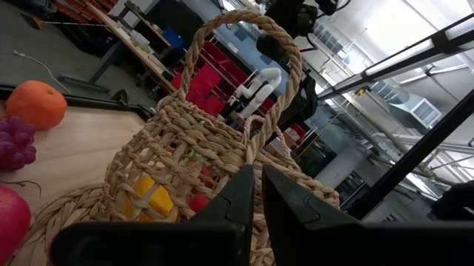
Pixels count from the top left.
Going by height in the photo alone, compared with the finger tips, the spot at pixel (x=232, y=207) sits lower.
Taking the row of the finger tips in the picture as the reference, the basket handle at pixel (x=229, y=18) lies above it.
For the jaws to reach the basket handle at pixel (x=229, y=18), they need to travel 0.019 metres left, 0.082 metres up and 0.143 metres forward.
